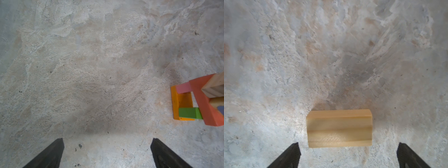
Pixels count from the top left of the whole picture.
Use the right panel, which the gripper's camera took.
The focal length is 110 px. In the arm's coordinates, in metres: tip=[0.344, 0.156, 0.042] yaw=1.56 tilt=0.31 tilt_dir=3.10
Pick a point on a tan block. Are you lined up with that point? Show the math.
Tan block: pixel (339, 128)
Where the gripper would land: (346, 141)
Gap right in the picture ≈ -0.005 m
Gap up in the picture ≈ 0.012 m
Picture right, in the arm's axes = (cos(yaw), sin(yaw)) = (cos(1.56), sin(1.56)) = (0.011, 1.000)
Picture up, in the arm's axes = (-sin(yaw), cos(yaw)) = (-1.000, 0.011)
Move = gap right * picture right + gap up * picture up = -0.005 * (0.011, 1.000) + 0.012 * (-1.000, 0.011) = (-0.012, -0.005) m
New position = tip + move = (0.344, 0.156) + (-0.012, -0.005) = (0.332, 0.151) m
Length of the move = sqrt((-0.012)^2 + (-0.005)^2) = 0.013 m
Lined up (within 0.02 m)? 0.013 < 0.02, so yes
